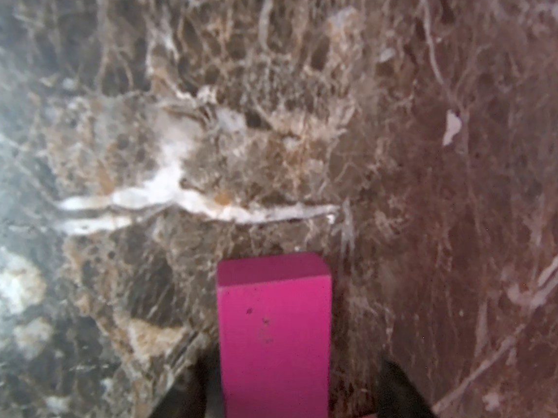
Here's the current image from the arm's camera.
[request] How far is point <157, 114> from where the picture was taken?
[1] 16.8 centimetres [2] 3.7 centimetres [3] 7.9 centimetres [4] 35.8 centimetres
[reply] [3] 7.9 centimetres
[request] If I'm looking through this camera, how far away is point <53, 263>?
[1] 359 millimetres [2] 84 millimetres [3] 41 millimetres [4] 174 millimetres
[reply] [2] 84 millimetres
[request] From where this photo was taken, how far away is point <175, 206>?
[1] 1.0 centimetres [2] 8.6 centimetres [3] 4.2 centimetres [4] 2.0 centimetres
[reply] [2] 8.6 centimetres
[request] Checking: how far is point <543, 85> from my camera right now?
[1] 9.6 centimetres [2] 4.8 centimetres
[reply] [1] 9.6 centimetres
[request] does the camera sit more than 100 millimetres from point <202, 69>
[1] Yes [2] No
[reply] [2] No
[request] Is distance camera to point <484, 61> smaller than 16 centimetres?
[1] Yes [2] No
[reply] [1] Yes
